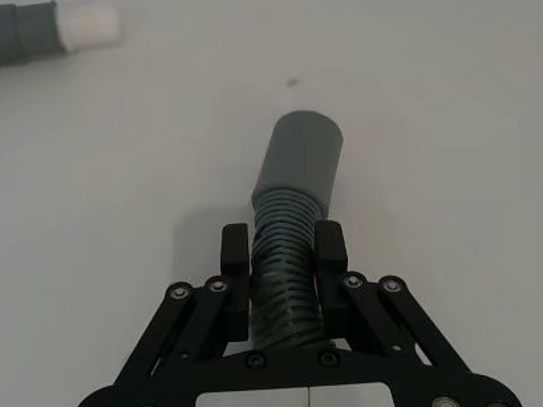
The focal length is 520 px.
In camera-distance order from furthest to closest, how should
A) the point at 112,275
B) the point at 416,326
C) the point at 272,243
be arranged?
the point at 112,275 → the point at 272,243 → the point at 416,326

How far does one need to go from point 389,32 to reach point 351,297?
0.193 meters

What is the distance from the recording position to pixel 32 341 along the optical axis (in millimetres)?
186

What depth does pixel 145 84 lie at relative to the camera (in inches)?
10.18

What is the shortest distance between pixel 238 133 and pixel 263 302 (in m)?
0.106

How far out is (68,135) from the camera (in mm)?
238

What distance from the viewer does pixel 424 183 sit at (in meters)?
0.233

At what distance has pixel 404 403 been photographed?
110mm

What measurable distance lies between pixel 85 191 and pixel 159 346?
4.26 inches

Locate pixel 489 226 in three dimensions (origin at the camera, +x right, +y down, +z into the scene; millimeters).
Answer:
(92, 9, 222)

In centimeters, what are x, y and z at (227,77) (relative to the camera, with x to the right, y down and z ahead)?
(-2.2, -6.5, 26.4)

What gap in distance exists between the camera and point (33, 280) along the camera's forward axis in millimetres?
199

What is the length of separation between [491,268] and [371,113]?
0.092 metres

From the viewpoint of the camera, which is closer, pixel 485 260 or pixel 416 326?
pixel 416 326

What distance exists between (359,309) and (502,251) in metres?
0.100

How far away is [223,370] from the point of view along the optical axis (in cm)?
11.8

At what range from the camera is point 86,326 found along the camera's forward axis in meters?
0.190

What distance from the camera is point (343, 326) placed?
0.153 metres

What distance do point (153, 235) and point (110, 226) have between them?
1.8 cm

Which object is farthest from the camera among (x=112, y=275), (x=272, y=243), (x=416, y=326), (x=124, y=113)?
(x=124, y=113)

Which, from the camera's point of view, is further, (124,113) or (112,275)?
(124,113)

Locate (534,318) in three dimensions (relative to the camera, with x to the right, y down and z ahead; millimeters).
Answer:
(99, 44, 200)

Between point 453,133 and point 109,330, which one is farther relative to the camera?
point 453,133
